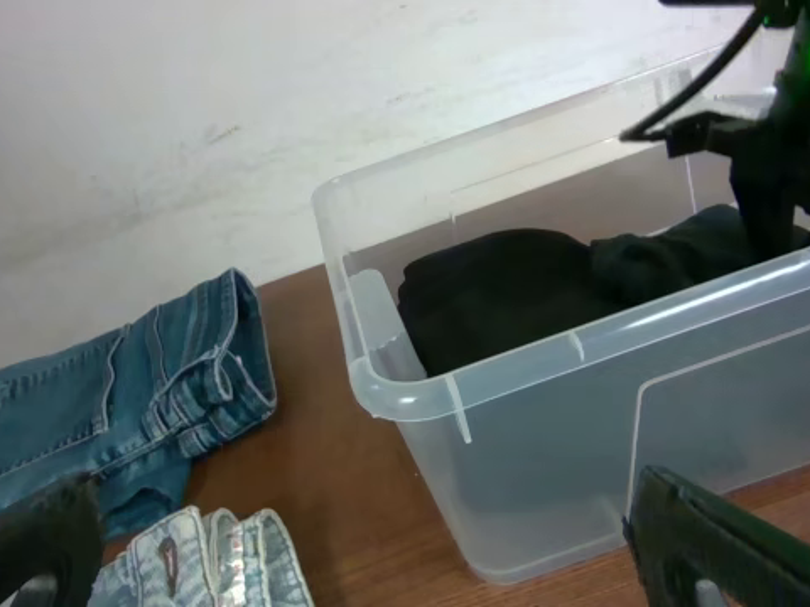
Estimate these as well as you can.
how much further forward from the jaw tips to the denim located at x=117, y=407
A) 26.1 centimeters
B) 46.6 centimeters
A) 26.1 centimeters
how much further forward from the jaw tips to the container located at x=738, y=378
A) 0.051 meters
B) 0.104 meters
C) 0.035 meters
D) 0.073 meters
B) 0.104 meters
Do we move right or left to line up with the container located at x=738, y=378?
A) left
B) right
B) right
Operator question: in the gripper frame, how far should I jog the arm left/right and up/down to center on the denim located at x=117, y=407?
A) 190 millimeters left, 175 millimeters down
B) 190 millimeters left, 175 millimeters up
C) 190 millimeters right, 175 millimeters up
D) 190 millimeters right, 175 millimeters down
A) 190 millimeters left, 175 millimeters down
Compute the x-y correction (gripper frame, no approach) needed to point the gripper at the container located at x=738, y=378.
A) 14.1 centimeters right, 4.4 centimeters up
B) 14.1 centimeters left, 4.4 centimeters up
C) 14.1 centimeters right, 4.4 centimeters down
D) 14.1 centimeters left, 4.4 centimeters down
C) 14.1 centimeters right, 4.4 centimeters down
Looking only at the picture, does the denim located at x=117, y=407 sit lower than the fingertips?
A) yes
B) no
B) no
